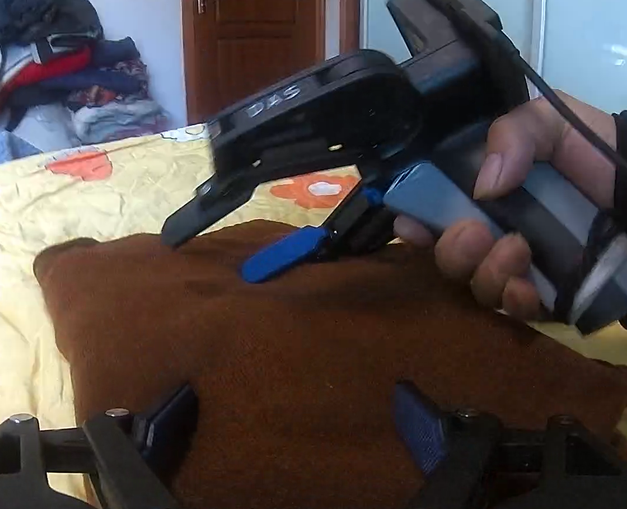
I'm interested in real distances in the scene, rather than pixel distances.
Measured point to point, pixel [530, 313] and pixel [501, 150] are 0.063 meters apart.
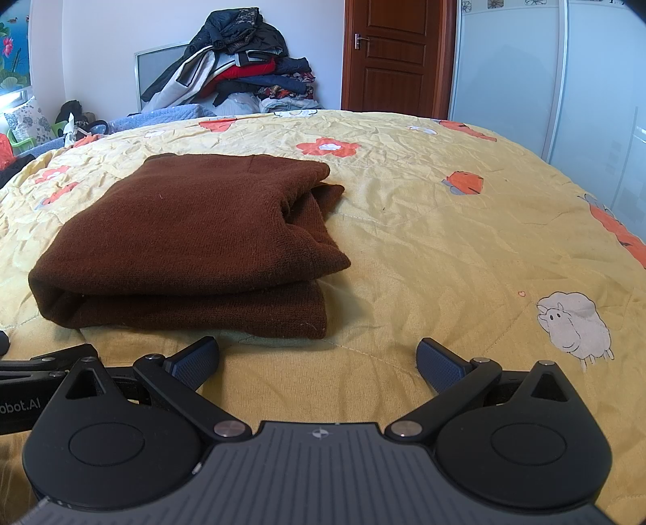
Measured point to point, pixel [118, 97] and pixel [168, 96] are 1.012 meters apart.
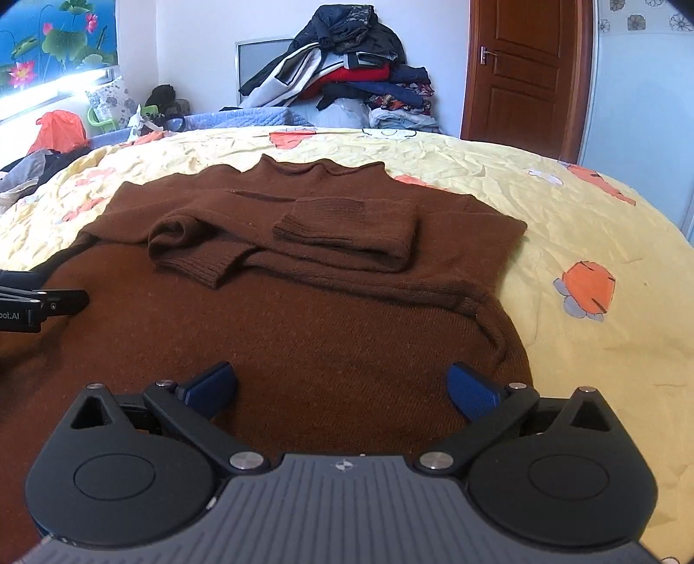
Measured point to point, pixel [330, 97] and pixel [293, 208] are 1.750 meters apart.
